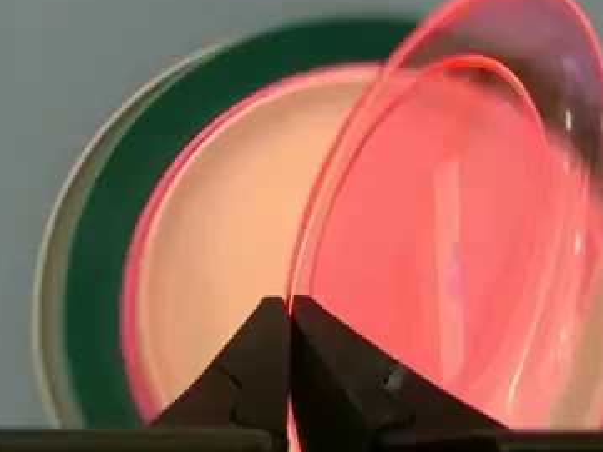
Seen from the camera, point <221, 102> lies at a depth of 25 centimeters.
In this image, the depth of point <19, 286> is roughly 27 centimeters.
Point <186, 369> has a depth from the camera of 22 centimeters.
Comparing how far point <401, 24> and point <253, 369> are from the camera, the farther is point <401, 24>.
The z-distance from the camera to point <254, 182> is 24 centimeters.
